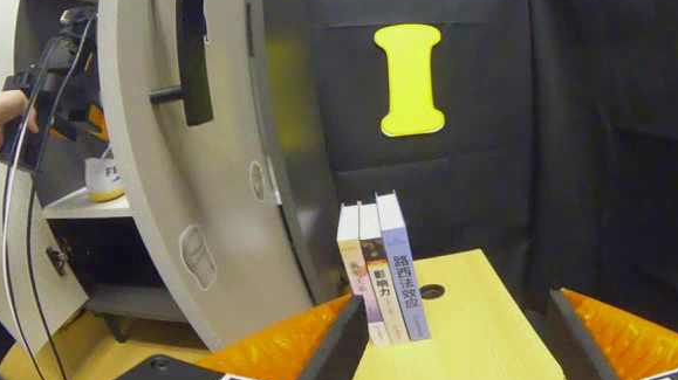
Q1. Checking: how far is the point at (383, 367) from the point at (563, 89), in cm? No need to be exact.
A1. Around 80 centimetres.

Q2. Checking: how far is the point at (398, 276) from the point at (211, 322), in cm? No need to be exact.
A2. Around 35 centimetres.

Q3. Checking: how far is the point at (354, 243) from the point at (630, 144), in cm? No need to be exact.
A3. Around 59 centimetres.

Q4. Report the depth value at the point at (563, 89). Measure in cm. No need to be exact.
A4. Around 75 centimetres.

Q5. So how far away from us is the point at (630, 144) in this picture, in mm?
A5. Around 583 millimetres.

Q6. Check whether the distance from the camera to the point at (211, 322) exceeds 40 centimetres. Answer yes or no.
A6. No.

